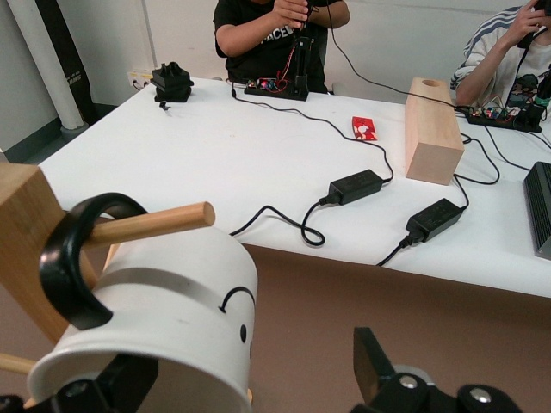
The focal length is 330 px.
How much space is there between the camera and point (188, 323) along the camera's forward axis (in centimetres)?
13.6

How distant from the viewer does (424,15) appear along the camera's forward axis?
1634mm

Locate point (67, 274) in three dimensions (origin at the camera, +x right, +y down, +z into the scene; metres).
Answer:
(-0.080, 0.025, 0.125)

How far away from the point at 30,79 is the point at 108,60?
45.6cm

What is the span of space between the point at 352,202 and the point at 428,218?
0.143 metres

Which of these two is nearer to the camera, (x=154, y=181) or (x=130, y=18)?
(x=154, y=181)

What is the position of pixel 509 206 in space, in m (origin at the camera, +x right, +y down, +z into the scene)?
(0.483, -0.009, 0.691)

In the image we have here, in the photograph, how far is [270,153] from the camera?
79.2 cm

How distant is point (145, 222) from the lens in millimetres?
131

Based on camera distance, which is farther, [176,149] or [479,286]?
[176,149]

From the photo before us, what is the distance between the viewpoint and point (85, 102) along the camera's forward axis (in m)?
2.202

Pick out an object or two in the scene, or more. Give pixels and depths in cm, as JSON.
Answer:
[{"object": "white bench", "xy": [258, 163], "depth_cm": 75.7}]

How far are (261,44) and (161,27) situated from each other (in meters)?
1.051

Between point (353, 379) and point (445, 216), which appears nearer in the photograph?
point (353, 379)

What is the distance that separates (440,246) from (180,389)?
543 mm

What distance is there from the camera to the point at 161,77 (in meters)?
0.938

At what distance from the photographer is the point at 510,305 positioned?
19.55 inches

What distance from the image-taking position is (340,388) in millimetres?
394
